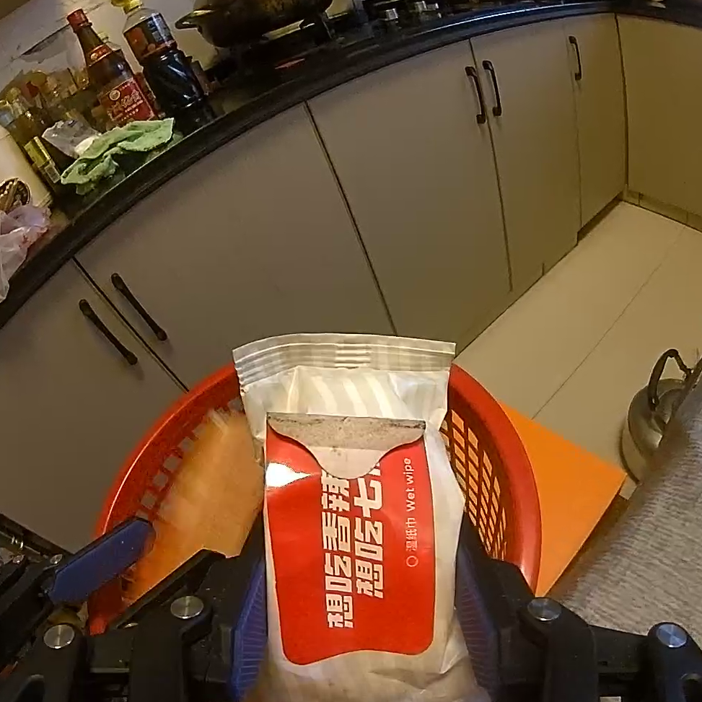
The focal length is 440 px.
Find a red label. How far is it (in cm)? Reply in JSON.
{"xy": [353, 545], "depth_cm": 10.0}
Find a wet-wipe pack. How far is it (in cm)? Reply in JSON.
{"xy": [365, 669], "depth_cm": 9.1}
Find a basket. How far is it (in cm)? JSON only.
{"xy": [489, 461], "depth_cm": 16.5}
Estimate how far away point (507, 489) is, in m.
0.149
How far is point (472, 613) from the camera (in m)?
0.085
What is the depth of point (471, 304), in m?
1.044
